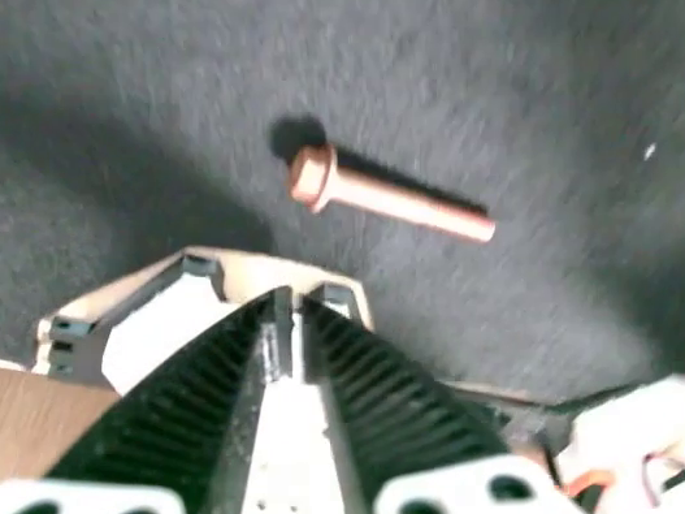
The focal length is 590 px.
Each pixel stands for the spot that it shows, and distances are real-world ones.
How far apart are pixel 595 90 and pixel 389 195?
0.07m

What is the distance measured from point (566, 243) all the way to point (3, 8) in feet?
0.63

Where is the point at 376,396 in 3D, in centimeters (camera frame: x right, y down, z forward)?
(0.6, 2.4, 10.1)

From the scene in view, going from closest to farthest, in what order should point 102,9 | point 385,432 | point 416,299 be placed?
point 385,432 → point 102,9 → point 416,299

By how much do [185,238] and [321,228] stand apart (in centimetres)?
4.9

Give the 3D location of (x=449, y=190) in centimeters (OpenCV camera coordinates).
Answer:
(3.6, -2.3, 19.8)

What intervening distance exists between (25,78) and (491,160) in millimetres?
144

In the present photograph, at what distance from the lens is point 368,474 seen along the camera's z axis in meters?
0.09

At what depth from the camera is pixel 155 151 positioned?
0.19 metres

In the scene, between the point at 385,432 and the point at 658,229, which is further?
the point at 658,229

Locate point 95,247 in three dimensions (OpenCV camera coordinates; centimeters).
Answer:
(-8.8, -0.3, 21.3)

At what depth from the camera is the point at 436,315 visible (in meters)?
0.24

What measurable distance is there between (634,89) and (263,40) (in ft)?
0.37

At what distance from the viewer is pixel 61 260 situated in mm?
215

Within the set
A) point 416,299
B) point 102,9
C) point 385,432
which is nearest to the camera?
point 385,432

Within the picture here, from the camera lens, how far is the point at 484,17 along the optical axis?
0.530ft

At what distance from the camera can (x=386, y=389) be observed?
0.10 m

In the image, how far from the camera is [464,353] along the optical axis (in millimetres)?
253

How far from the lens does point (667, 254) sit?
0.22 m

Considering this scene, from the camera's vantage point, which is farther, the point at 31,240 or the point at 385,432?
the point at 31,240

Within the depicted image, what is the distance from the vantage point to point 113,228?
20.8 cm

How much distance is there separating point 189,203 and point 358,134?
63 millimetres
